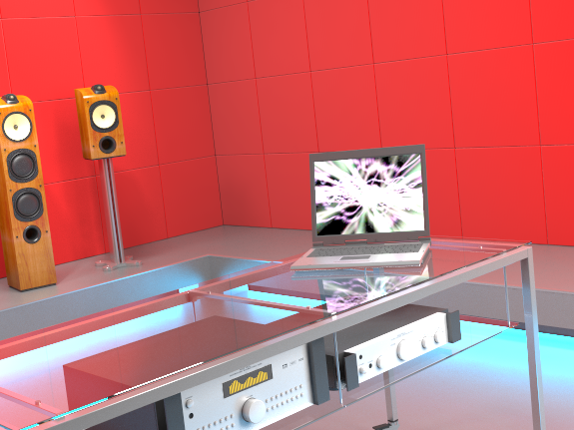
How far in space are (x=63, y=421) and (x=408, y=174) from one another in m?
1.37

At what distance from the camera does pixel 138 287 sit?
190 inches

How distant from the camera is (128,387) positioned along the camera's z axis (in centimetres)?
154

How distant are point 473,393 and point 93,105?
2.70 meters

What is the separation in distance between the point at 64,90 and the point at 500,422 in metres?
3.45

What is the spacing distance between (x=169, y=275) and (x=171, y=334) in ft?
10.3

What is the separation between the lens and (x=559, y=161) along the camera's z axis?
173 inches

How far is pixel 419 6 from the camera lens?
15.7 feet

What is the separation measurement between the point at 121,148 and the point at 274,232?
1.24 meters

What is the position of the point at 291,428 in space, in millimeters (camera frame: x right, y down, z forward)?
(9, 440, 1845)

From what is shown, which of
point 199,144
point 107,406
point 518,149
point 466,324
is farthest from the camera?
point 199,144

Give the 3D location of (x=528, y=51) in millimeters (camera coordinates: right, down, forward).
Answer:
(1182, -804, 4390)

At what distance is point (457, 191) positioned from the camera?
4.83 meters

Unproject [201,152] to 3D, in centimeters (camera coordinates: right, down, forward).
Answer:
(-60, -44, 612)

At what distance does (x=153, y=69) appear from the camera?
5.81 metres

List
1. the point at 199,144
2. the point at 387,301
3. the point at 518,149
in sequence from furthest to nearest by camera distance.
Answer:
the point at 199,144 → the point at 518,149 → the point at 387,301

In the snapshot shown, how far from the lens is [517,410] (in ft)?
10.1

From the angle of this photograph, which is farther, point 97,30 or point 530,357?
point 97,30

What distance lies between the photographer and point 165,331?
6.19ft

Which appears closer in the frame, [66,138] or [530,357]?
[530,357]

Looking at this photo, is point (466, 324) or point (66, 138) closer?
point (466, 324)

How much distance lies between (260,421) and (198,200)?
14.4 ft

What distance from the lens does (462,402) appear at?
10.5 feet
